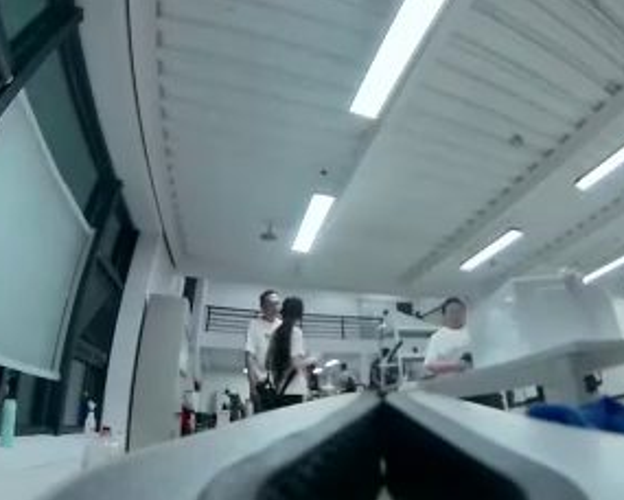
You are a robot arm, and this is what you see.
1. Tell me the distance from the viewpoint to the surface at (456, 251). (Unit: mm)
~4037mm
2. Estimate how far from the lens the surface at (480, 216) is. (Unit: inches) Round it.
~145in
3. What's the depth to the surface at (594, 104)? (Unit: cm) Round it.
~207cm
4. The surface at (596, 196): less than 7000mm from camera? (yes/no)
yes
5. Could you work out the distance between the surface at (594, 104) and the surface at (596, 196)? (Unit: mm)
~1695mm
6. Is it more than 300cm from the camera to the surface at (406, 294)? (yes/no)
yes
